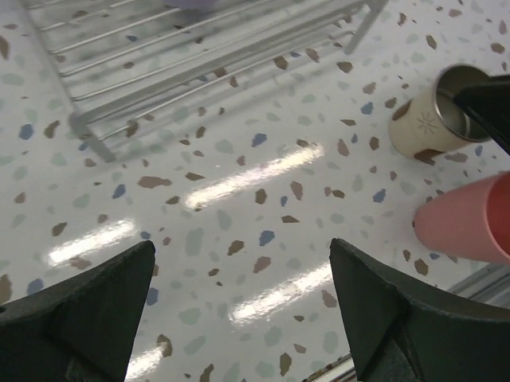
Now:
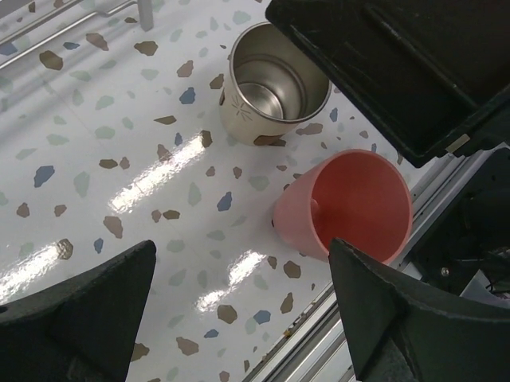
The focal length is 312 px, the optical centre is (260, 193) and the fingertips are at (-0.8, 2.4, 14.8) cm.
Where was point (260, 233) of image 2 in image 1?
[402, 229]
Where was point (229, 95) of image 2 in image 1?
[419, 111]
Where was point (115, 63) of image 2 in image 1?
[322, 72]
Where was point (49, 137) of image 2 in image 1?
[267, 114]
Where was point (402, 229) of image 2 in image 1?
out of view
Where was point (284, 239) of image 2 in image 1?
[420, 239]
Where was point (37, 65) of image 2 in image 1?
[271, 64]
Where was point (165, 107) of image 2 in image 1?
[349, 112]
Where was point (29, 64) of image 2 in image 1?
[267, 62]
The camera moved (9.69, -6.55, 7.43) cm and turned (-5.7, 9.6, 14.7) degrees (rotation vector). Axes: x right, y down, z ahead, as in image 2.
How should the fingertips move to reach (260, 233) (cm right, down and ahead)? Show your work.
Same point in image 1: (402, 229)
Lens distortion: small
Without the rotation = (402, 229) rotated by (5.7, -9.6, -14.7) degrees = (343, 168)
Parallax in x = 343 - 260 = 83 px
Pixels from centre = 343 - 260 = 83 px
Depth = (focal length * move right - pixels from centre * move ahead) / parallax = (312 * 9.69 - 83 * 7.43) / 83 = (3023.28 - 616.69) / 83 = 2406.59 / 83 = 29.0 cm
Right of the camera = (x - centre x) * depth / focal length = (260 - 260) * 29.0 / 312 = 0.0 cm
Down from the camera = (y - centre y) * depth / focal length = (233 - 193) * 29.0 / 312 = 3.7 cm
From the fingertips = (right, down, depth) - fingertips = (0.0, 3.7, 29.0) - (-0.8, 2.4, 14.8) = (0.8, 1.3, 14.2) cm
Would closing now pinch that exact spot? no
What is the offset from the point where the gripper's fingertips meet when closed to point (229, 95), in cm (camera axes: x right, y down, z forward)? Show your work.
Same point in image 1: (419, 111)
Lens distortion: small
Without the rotation = (419, 111) rotated by (5.7, -9.6, -14.7) degrees = (334, 53)
Parallax in x = 334 - 229 = 105 px
Pixels from centre = 334 - 260 = 74 px
Depth = (focal length * move right - pixels from centre * move ahead) / parallax = (312 * 9.69 - 74 * 7.43) / 105 = (3023.28 - 549.82) / 105 = 2473.46 / 105 = 23.6 cm
Right of the camera = (x - centre x) * depth / focal length = (229 - 260) * 23.6 / 312 = -2.3 cm
Down from the camera = (y - centre y) * depth / focal length = (95 - 193) * 23.6 / 312 = -7.4 cm
From the fingertips = (right, down, depth) - fingertips = (-2.3, -7.4, 23.6) - (-0.8, 2.4, 14.8) = (-1.5, -9.8, 8.8) cm
Would closing now pinch that exact spot? no
